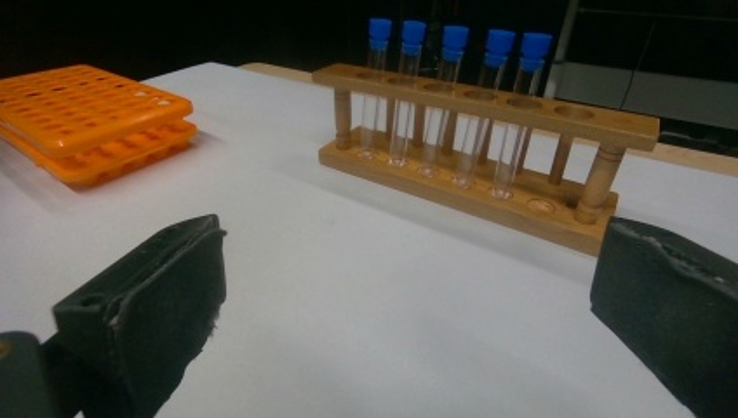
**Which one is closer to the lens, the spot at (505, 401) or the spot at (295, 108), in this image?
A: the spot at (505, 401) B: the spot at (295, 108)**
A

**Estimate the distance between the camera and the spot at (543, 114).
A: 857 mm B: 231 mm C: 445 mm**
B

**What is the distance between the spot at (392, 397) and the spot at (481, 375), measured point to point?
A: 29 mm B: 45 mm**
B

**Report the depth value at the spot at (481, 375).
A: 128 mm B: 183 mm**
B

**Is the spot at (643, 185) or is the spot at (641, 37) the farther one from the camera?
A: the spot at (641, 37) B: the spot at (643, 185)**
A

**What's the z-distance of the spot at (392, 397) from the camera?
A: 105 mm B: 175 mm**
B

